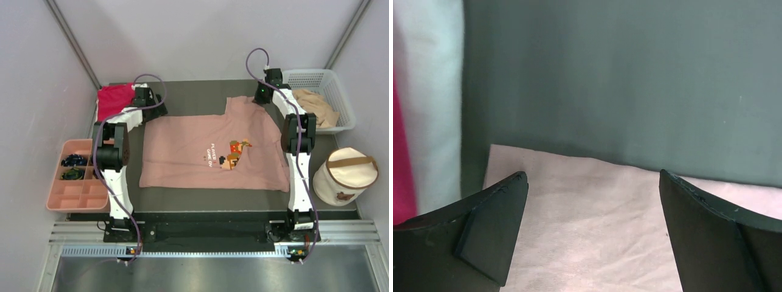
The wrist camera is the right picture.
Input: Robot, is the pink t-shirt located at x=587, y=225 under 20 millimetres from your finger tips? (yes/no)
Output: No.
